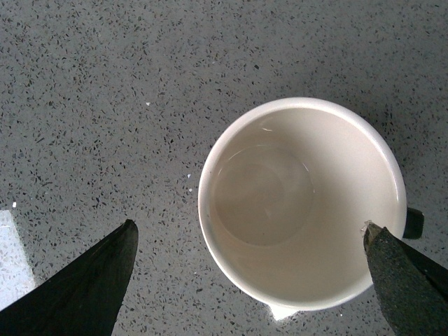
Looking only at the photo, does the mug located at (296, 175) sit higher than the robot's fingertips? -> Yes.
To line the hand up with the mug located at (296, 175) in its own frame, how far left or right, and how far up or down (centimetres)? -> Shift 4.5 cm right and 3.5 cm down.
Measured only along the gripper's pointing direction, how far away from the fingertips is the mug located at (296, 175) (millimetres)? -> Close to 99 mm.
